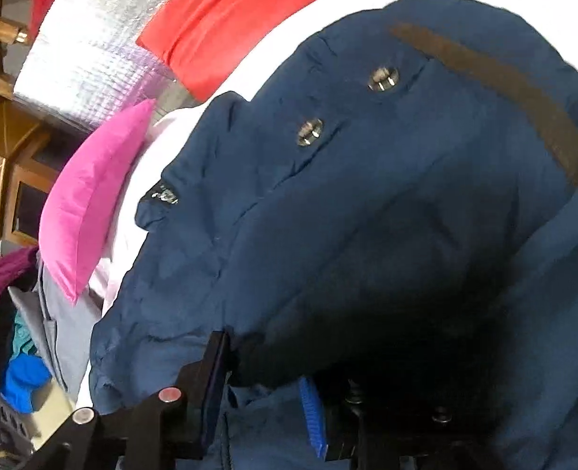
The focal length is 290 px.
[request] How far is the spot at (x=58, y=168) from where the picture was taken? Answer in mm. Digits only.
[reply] 717
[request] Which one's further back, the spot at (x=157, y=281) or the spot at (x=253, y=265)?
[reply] spot at (x=157, y=281)
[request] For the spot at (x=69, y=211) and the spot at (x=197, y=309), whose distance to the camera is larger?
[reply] spot at (x=69, y=211)
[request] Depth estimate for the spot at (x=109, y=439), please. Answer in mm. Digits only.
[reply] 51
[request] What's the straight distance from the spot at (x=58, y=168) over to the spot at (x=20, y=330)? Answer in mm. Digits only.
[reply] 528
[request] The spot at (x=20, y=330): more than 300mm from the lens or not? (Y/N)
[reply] Y
